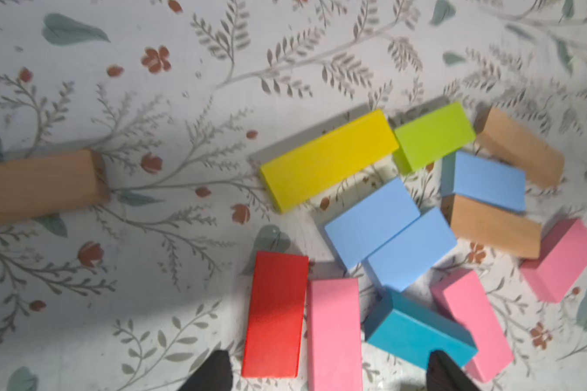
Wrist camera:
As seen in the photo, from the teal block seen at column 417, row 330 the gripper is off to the left.
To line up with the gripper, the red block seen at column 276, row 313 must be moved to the right in this image.
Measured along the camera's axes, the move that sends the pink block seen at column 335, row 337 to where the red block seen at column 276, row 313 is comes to 3 centimetres left, 2 centimetres up and 1 centimetre back.
